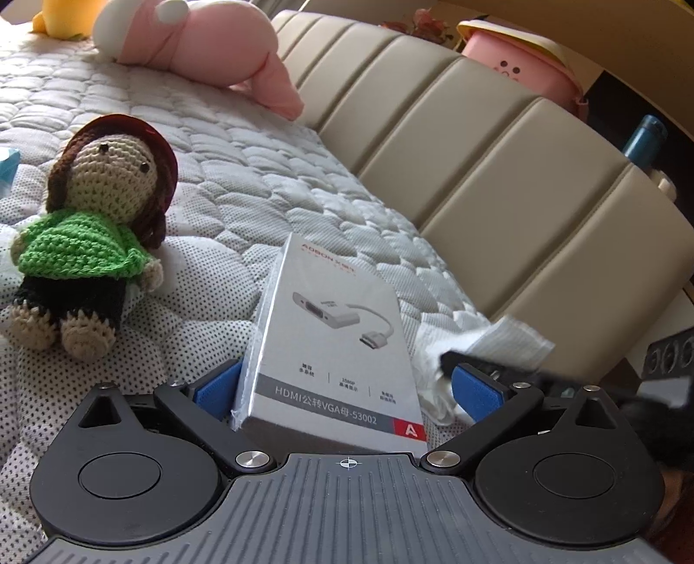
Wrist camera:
**Question:** Give a pixel on a mattress, and its distance along the optical axis in inches.
**Answer:** (269,181), 13 inches

**Question:** The point at (215,134) is how far from the camera in inches? No need to be exact.
**Answer:** Looks like 14 inches.

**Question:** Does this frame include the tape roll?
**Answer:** no

